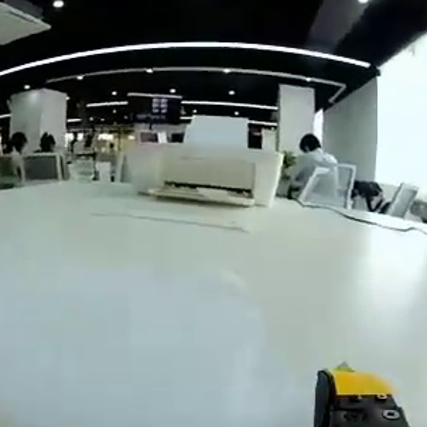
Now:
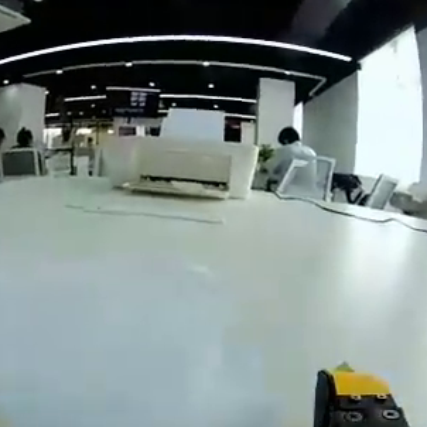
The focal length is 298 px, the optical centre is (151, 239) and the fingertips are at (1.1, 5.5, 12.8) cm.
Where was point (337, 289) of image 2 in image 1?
[357, 297]
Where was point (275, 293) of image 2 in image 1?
[301, 301]
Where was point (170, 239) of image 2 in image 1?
[197, 246]
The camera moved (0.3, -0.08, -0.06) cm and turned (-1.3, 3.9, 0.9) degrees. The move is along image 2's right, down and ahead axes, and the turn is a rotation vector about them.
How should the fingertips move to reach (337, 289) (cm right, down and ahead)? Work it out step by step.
In image 1: (357, 297)
Lens distortion: too large to triangulate
Depth by eye ≈ 24.1 cm
Right of the camera ≈ 17.6 cm
Down from the camera ≈ 4.8 cm
From the fingertips = (right, down, depth) - fingertips = (17.6, 4.8, 24.1) - (1.1, 5.5, 12.8) = (16.5, -0.7, 11.3) cm
Would closing now pinch that exact spot? no
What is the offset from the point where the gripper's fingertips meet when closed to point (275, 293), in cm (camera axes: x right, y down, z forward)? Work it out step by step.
In image 1: (301, 301)
Lens distortion: too large to triangulate
Depth by eye ≈ 23.4 cm
Right of the camera ≈ 10.4 cm
Down from the camera ≈ 4.6 cm
From the fingertips = (right, down, depth) - fingertips = (10.4, 4.6, 23.4) - (1.1, 5.5, 12.8) = (9.3, -0.9, 10.6) cm
Would closing now pinch that exact spot? no
